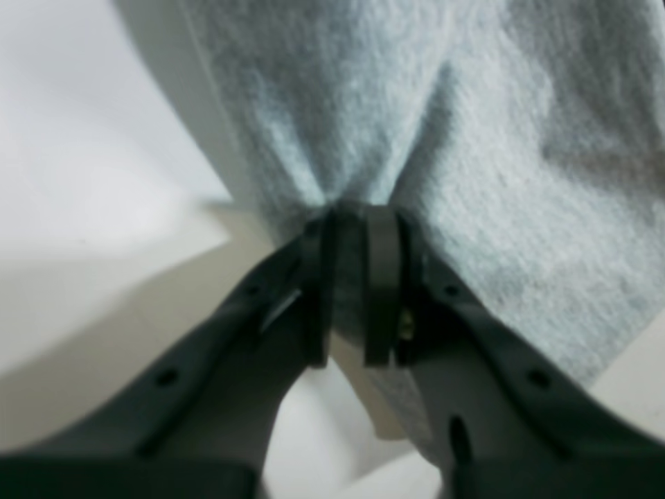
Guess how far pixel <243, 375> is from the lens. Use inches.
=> 3.0 in
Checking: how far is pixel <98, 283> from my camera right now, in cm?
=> 10.6 cm
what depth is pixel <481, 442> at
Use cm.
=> 6.6 cm
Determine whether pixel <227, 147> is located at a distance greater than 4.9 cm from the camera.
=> yes
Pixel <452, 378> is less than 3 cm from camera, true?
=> no
